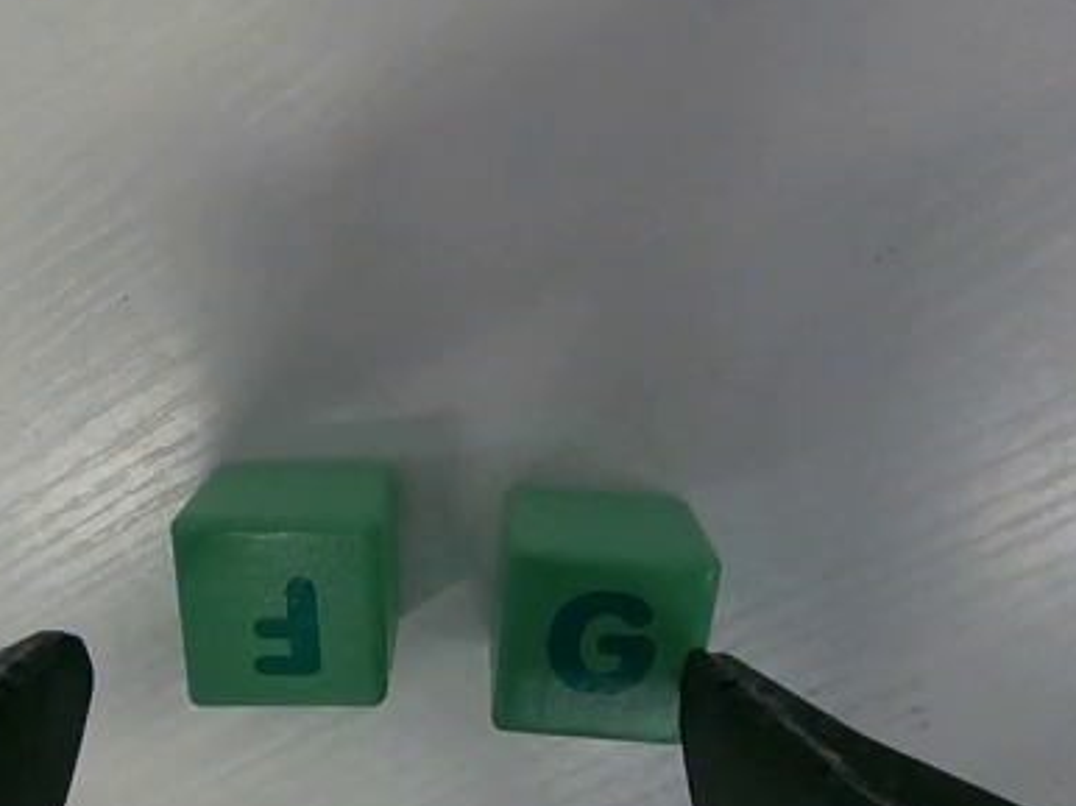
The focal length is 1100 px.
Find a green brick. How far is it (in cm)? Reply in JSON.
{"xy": [609, 575], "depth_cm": 15.1}
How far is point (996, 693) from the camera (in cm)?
18.7
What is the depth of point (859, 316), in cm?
16.7
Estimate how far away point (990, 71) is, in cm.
15.4
